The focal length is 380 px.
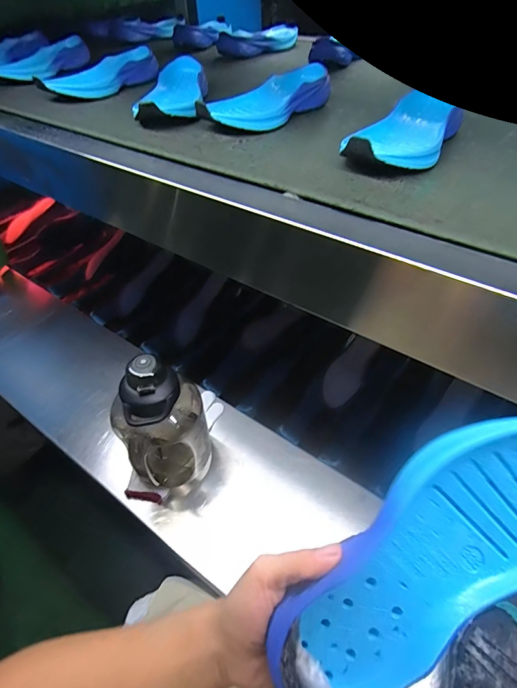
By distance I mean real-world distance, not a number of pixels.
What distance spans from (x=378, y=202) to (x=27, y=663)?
0.463 meters

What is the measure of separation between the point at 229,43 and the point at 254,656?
0.995 m

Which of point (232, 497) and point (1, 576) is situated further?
point (1, 576)

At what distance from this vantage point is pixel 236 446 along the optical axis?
629mm

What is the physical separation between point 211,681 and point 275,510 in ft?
1.102

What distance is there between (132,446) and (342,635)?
370 millimetres

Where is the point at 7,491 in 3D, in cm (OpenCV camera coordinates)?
(-76.5, 44.9, 115.4)

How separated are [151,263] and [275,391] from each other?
1.469 feet

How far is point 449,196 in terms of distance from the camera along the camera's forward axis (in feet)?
1.215

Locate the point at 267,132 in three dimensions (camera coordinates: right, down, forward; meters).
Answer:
(0.012, -0.286, 0.511)

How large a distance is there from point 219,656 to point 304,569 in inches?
3.19

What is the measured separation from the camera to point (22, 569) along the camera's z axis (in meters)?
1.032

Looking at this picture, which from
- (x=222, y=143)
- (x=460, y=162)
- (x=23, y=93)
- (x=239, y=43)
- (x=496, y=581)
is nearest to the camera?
(x=496, y=581)

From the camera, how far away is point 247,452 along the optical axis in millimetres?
620

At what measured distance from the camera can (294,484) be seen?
0.584 metres

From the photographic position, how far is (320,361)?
31.41 inches

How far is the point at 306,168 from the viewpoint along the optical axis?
1.412ft

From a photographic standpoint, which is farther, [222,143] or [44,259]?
[44,259]

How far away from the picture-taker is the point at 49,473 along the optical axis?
1137 mm

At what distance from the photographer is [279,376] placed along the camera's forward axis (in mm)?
791

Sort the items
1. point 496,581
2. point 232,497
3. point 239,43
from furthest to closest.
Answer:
point 239,43, point 232,497, point 496,581

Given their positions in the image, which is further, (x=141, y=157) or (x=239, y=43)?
(x=239, y=43)

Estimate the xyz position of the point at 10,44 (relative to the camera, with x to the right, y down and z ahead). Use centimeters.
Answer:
(-53.3, -64.5, 81.5)
